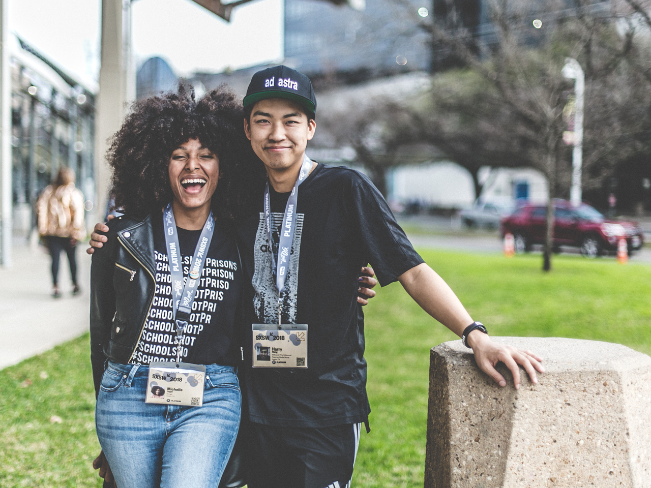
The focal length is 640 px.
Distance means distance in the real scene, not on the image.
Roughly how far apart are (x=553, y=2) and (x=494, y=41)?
3.34 meters

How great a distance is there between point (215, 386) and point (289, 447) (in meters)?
0.32

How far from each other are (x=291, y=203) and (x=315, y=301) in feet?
1.14

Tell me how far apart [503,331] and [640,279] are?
497 cm

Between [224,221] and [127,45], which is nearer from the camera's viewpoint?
[224,221]

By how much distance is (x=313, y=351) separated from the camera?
7.03ft

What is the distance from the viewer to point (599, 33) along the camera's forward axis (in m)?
10.9

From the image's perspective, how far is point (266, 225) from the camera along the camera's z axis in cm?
226

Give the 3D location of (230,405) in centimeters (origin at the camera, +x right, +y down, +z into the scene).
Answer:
(-32, 54, 215)

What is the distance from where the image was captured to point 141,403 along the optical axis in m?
2.11

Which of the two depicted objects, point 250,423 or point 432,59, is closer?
point 250,423

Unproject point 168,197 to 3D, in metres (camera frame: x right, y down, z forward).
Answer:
(-0.58, -0.17, 2.38)

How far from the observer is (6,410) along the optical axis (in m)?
5.08

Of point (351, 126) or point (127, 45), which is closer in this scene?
point (127, 45)

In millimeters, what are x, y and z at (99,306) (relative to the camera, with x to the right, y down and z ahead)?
(-800, 223, 2281)

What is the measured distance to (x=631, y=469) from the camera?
6.79 ft

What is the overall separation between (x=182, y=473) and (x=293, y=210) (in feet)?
2.99

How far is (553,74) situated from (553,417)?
12.1 metres

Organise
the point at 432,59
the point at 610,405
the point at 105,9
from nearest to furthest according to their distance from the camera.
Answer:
the point at 610,405 → the point at 105,9 → the point at 432,59

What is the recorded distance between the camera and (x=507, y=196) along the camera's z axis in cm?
3832

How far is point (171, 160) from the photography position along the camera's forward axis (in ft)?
7.66

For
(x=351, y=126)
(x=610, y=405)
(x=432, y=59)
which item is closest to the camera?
(x=610, y=405)

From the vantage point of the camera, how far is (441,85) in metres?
19.3
